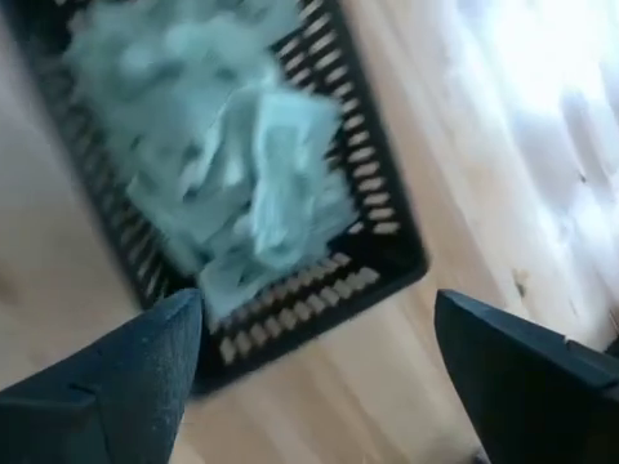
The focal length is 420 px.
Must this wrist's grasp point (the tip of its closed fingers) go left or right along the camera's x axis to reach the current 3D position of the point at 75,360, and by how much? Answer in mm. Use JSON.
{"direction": "left", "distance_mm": 43}

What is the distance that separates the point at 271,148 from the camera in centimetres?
16.1

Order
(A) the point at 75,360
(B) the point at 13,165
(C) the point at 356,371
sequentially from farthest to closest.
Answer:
(C) the point at 356,371, (B) the point at 13,165, (A) the point at 75,360

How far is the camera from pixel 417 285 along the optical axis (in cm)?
24.8

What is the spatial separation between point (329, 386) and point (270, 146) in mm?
138

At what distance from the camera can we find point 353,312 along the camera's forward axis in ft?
0.572

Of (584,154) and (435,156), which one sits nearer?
(435,156)

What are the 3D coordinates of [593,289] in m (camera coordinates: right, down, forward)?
(0.200, 0.041, 0.307)

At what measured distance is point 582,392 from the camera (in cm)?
6.4

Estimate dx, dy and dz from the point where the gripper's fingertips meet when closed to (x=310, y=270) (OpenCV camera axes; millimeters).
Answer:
(-4, -1, 92)

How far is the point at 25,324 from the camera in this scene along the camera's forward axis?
170mm

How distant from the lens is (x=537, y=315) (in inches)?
11.32

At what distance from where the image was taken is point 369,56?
22.5 centimetres

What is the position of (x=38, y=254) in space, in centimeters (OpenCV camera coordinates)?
(-11.4, 0.9, 17.0)

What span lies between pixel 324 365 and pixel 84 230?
0.138 meters

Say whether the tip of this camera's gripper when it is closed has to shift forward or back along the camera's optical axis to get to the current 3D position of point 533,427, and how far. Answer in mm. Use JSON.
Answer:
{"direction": "back", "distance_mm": 36}

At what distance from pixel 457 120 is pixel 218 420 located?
211mm

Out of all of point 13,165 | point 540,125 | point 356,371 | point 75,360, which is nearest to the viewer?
point 75,360

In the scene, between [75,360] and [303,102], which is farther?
[303,102]

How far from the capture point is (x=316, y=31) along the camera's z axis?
17.0cm

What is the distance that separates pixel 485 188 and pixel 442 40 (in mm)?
90

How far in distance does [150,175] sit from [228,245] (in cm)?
4.1

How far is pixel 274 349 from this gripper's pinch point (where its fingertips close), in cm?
6.0

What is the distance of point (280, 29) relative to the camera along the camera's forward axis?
0.549ft

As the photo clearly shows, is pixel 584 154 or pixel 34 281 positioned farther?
pixel 584 154

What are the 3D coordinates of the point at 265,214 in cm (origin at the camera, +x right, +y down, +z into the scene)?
(-1.8, -0.7, 17.0)

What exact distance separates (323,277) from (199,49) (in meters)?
0.108
